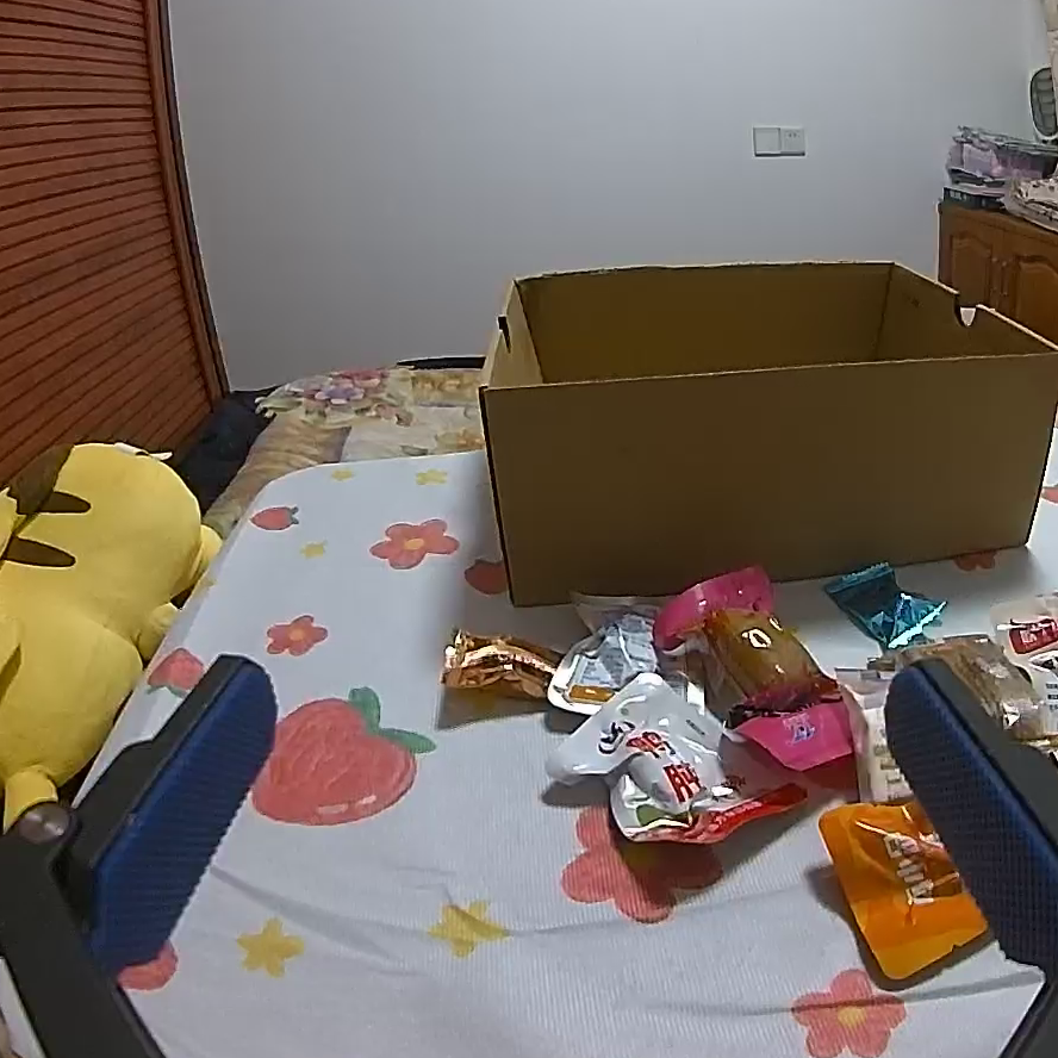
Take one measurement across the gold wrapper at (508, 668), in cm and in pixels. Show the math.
Actual size: about 4.8 cm
Edges: (445, 660), (552, 674)
Size in pixels = sqrt((552 - 445)^2 + (674 - 660)^2) = 108 px
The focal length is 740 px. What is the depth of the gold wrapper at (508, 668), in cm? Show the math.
Distance from the camera = focal length * actual size / size in pixels = 740 * 4.8 / 108 = 32.9 cm
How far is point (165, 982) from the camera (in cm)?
17.4
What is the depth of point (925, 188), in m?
2.170
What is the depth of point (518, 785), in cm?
27.0
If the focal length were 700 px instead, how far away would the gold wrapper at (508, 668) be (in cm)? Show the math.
Distance from the camera = focal length * actual size / size in pixels = 700 * 4.8 / 108 = 31.1 cm
